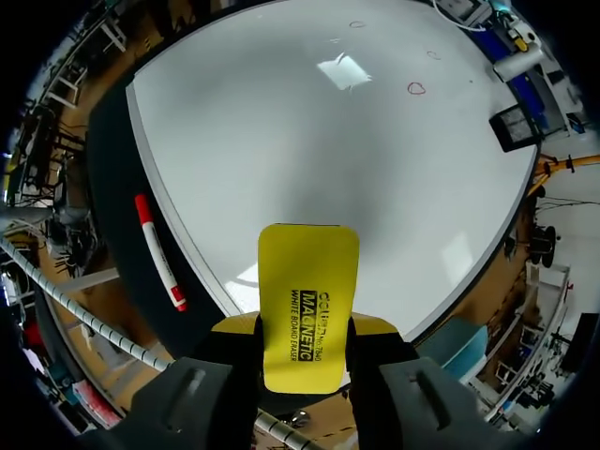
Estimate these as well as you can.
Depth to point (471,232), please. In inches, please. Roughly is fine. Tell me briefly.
From the lens, point (471,232) is about 8 in away.
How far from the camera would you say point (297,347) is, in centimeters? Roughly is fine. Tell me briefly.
The range from the camera to point (297,347) is 9 cm.
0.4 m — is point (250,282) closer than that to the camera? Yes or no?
yes
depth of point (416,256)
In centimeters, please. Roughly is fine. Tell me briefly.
Point (416,256) lies at roughly 20 cm from the camera.
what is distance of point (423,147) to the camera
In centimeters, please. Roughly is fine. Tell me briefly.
The distance from the camera to point (423,147) is 19 cm.
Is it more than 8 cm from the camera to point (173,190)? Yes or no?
yes
